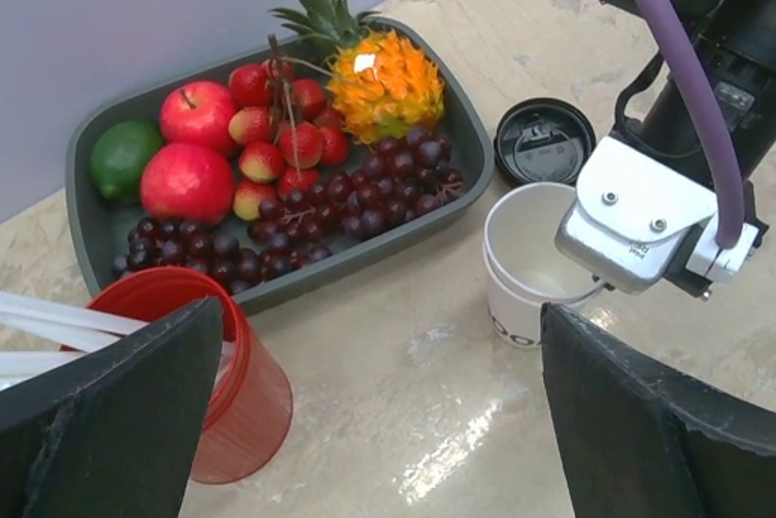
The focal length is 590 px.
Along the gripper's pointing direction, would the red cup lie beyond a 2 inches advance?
yes
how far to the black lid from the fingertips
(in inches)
about 17.5 inches
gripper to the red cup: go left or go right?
left
